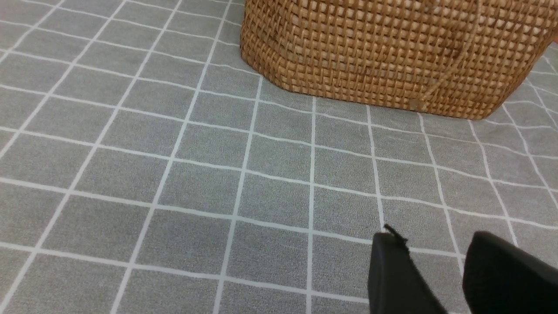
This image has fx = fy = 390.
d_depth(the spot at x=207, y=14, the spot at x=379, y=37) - 97 millimeters
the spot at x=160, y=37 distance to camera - 351 millimeters
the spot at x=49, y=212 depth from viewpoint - 214 millimeters
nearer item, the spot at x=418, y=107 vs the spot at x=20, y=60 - The spot at x=20, y=60
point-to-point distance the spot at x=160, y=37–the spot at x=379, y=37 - 190 millimeters
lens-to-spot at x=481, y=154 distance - 328 millimeters
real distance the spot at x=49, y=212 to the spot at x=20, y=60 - 147 millimeters
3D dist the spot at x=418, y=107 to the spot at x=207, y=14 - 225 millimeters
